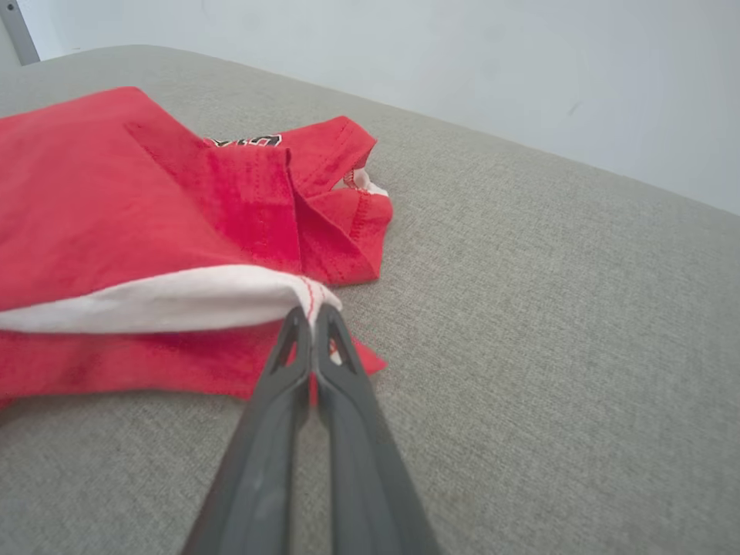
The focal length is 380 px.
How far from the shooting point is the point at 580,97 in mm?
447

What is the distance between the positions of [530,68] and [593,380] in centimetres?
42.1

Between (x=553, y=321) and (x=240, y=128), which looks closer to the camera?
(x=553, y=321)

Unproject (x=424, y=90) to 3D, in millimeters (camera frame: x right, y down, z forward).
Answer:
(69, -243, 519)

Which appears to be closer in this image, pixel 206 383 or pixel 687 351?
pixel 206 383

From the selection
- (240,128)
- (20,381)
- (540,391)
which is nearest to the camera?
(20,381)

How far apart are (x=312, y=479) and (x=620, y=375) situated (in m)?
0.122

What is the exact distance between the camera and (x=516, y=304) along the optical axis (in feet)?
0.563

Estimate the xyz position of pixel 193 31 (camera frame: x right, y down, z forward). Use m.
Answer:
(-0.301, -0.421, 0.636)

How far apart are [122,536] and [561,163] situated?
33.6 centimetres

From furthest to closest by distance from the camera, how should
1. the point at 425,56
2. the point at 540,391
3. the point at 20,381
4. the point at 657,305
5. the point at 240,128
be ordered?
the point at 425,56
the point at 240,128
the point at 657,305
the point at 540,391
the point at 20,381

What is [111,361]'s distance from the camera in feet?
0.366

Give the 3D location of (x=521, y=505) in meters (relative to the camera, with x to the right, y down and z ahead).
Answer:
(0.046, 0.069, 0.113)

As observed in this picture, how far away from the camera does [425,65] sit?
1.650 feet

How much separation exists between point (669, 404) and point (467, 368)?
74 millimetres

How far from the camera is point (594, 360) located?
154mm

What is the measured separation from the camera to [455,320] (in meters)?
0.161

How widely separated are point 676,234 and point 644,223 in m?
0.018

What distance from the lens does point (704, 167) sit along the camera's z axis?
423mm

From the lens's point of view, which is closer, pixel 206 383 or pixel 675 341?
pixel 206 383

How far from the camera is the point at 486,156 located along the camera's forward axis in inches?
11.32

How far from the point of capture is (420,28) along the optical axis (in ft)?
1.597

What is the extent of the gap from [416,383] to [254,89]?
32.1 centimetres
